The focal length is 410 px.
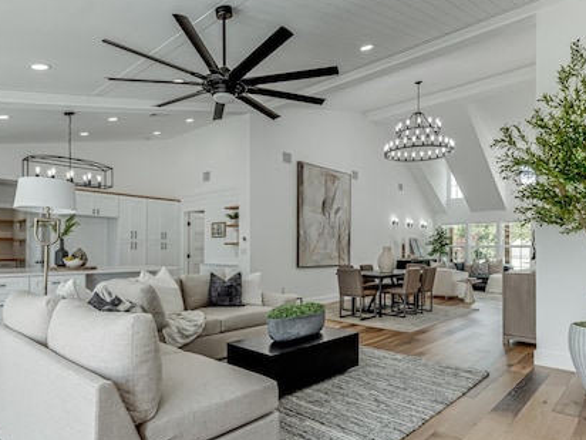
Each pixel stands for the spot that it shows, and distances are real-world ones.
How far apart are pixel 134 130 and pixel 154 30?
12.3 feet

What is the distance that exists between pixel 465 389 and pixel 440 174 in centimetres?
1131

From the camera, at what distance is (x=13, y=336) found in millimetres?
2154

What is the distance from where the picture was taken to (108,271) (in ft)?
17.2

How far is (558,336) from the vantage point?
12.6ft

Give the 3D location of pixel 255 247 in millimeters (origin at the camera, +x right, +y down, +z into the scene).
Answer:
(-655, 485, 7055)

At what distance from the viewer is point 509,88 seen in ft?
25.9

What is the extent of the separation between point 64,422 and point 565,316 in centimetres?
411

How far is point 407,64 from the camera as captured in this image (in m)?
5.02

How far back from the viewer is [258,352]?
9.84 ft

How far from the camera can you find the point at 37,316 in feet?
7.06

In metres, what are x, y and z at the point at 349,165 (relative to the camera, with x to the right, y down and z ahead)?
(1.27, -1.20, 9.42)

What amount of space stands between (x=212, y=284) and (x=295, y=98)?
7.33ft

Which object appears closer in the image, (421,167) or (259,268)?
(259,268)

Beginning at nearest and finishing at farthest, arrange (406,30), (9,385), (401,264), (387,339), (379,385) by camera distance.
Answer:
1. (9,385)
2. (379,385)
3. (406,30)
4. (387,339)
5. (401,264)

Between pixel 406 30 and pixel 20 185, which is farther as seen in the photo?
pixel 406 30

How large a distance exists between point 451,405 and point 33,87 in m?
5.37

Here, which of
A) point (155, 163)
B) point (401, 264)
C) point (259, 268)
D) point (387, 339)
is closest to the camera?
point (387, 339)

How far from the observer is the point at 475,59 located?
6590 mm

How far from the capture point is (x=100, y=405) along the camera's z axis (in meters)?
1.39

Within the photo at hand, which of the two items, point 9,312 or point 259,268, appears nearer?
point 9,312

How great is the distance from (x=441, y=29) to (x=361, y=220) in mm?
5819

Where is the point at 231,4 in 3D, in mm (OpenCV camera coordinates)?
(-507, -1740, 3466)
